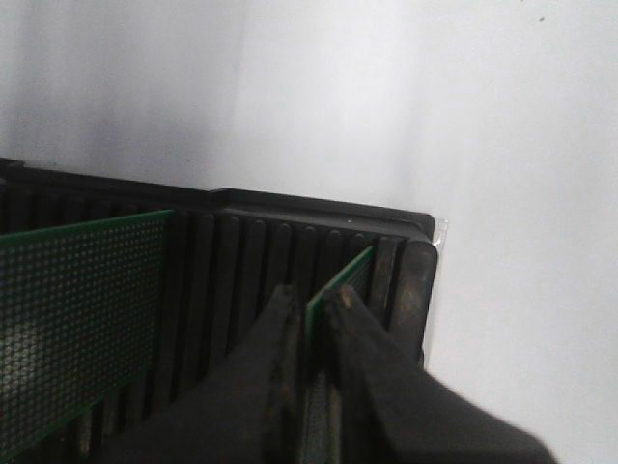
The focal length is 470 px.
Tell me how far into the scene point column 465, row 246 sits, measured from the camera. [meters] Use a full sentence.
Relative to the camera, point column 465, row 246 sits at a depth of 0.209 m.
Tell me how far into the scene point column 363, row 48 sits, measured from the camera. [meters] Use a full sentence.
Point column 363, row 48 sits 0.204 m from the camera.
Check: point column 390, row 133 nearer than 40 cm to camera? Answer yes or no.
Yes
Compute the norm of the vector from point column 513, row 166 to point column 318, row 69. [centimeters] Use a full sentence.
The 3D distance between point column 513, row 166 and point column 318, row 69 comes to 9.5 cm.
